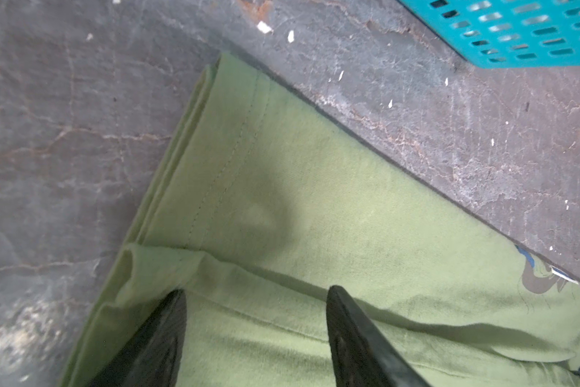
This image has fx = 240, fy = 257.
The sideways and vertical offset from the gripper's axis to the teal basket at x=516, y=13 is 5.1 in to the right and 3.9 in up.
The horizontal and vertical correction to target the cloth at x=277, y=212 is 0.4 in to the right and 0.8 in up.
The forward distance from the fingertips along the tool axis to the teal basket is 3.0 in.
